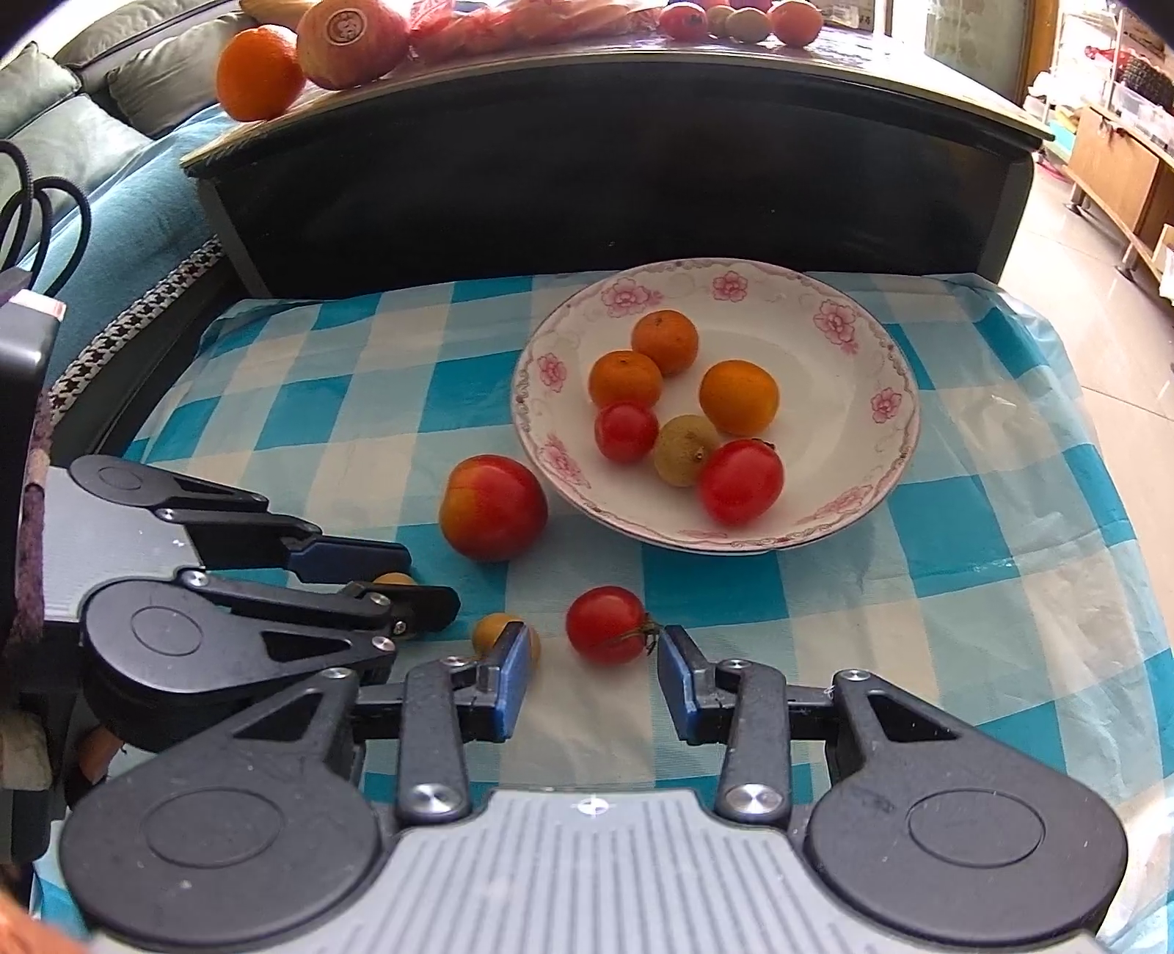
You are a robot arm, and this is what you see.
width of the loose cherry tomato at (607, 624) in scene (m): 0.028
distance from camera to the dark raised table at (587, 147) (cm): 26.2
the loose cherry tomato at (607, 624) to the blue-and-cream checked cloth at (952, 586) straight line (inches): 5.5
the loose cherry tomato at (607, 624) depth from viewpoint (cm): 18.1
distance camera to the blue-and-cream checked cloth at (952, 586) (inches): 7.3
